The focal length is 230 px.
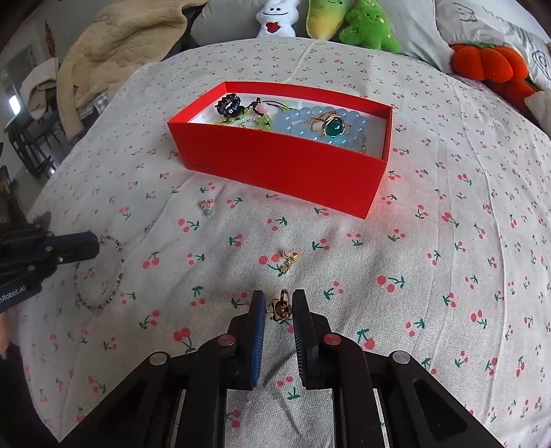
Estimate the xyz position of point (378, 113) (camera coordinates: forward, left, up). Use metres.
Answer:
(0.172, -0.092, 0.102)

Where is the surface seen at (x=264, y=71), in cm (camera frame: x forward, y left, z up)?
(34.2, 2.1, 27.9)

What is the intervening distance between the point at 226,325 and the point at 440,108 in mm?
412

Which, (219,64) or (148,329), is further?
(219,64)

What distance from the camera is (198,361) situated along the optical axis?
0.193 ft

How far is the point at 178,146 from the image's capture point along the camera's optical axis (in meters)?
0.19

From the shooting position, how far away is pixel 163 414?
0.04 meters

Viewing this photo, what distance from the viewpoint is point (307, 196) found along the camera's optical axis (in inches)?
6.70

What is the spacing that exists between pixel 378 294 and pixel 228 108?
0.20 m

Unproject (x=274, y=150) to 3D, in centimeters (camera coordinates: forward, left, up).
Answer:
(14.9, 0.1, 5.0)

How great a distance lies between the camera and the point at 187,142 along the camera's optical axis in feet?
0.58

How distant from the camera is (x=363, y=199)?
147 mm

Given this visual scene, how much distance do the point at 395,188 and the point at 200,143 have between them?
17.0 cm

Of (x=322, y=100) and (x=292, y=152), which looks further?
(x=322, y=100)

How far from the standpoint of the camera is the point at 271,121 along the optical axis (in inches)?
7.11

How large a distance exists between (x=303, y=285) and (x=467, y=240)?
0.464 feet

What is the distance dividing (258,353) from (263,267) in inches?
3.07

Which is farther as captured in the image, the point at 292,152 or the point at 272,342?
the point at 292,152

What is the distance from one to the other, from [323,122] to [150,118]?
0.969 feet

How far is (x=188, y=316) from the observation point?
12.7 cm

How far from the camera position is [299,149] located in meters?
0.14

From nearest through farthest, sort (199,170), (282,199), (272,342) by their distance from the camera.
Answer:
(272,342) → (282,199) → (199,170)

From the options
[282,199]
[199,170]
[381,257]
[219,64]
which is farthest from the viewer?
[219,64]
